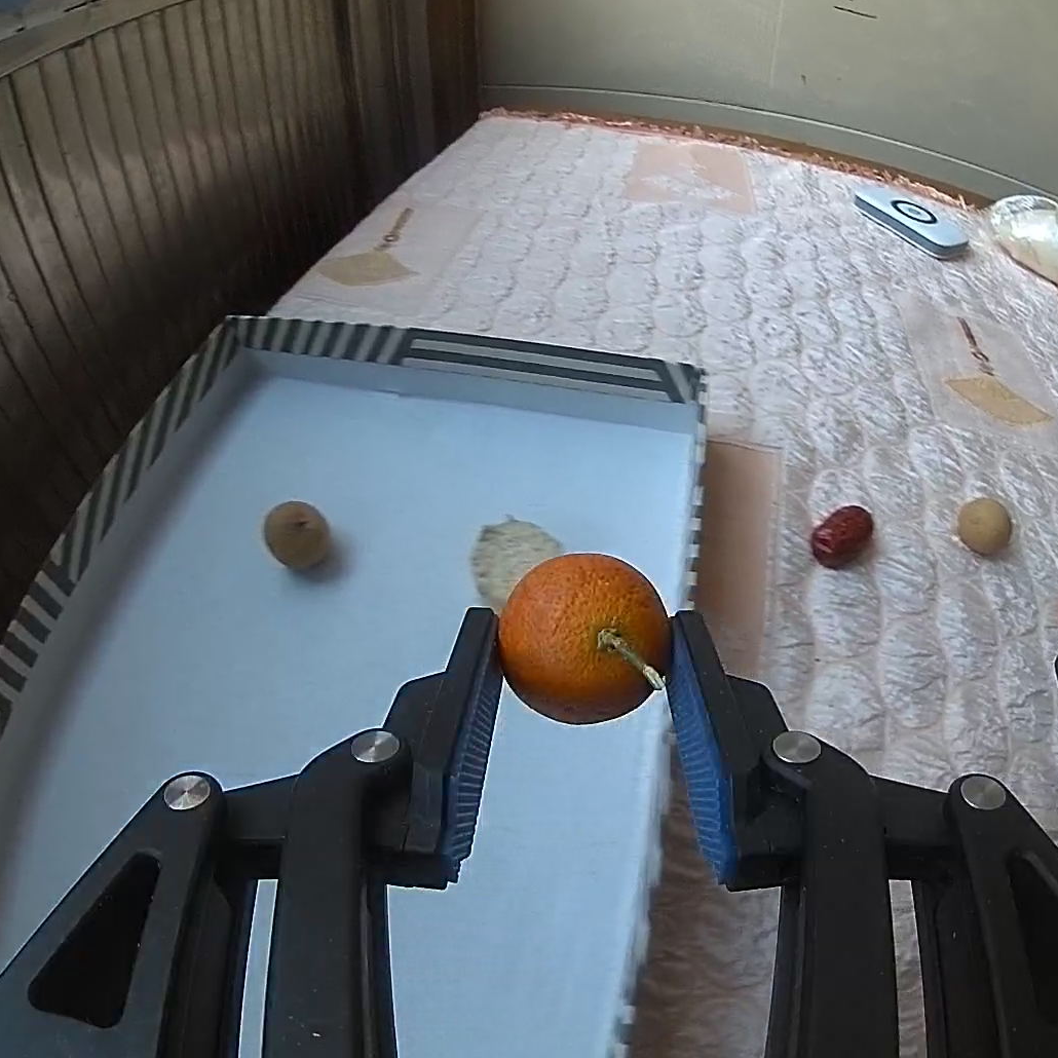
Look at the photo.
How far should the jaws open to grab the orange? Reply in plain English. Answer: It measures about 3.0cm.
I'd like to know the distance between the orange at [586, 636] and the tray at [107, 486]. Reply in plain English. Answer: Around 21.1cm, point to point.
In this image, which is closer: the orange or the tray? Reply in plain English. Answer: The orange is closer.
